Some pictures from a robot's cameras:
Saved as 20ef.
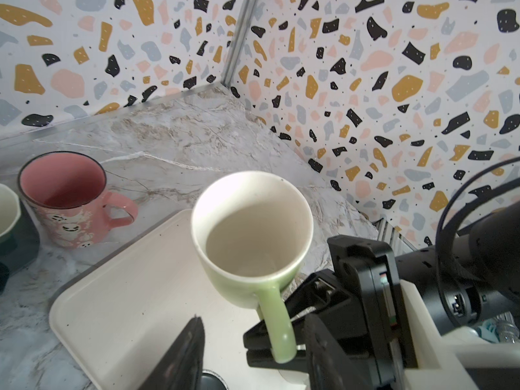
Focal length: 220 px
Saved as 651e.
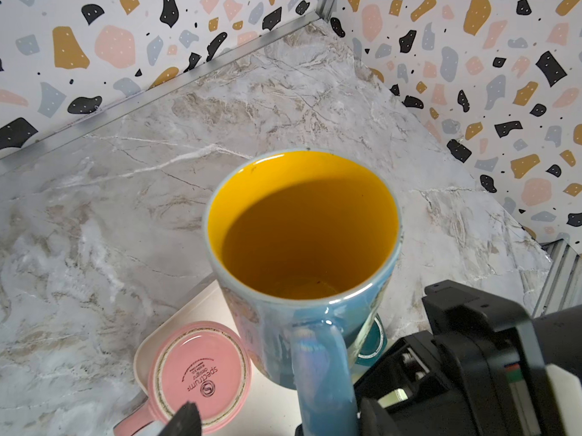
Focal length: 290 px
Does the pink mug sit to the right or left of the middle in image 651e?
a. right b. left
b

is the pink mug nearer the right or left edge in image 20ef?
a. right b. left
b

